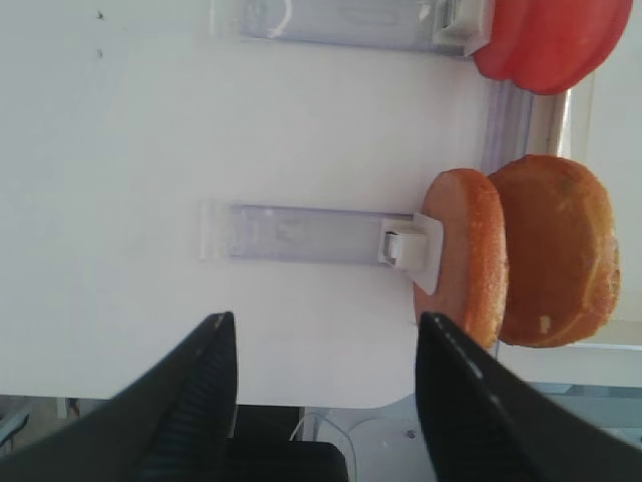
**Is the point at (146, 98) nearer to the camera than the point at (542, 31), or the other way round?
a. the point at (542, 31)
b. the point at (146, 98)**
a

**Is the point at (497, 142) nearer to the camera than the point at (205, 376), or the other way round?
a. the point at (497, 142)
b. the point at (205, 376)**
b

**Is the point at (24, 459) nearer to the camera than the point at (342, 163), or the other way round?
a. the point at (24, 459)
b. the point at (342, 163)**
a

